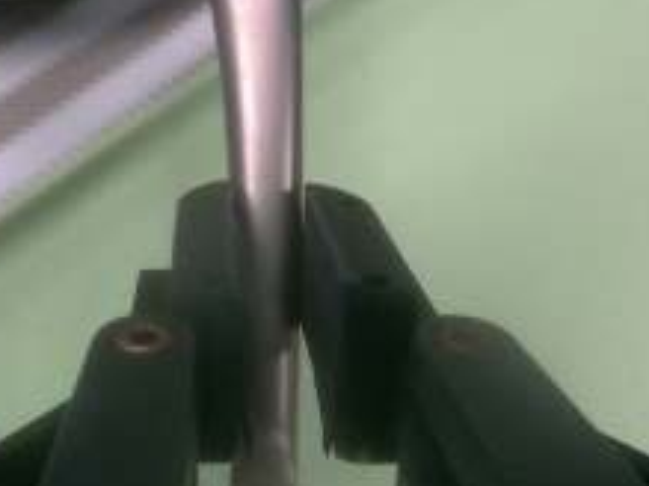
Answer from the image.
Depth-wise, the surface at <179, 105> or the surface at <351, 374>: which comes first? Format: JSON

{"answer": "surface at <351, 374>"}

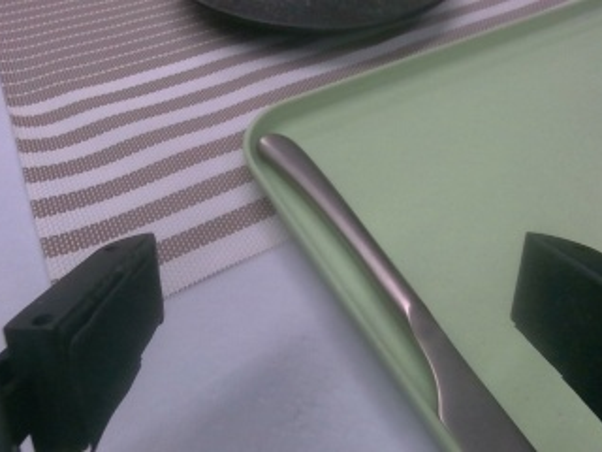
Depth-wise, the surface at <499, 243> or the surface at <570, 260>: which comes first? Format: JSON

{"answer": "surface at <570, 260>"}

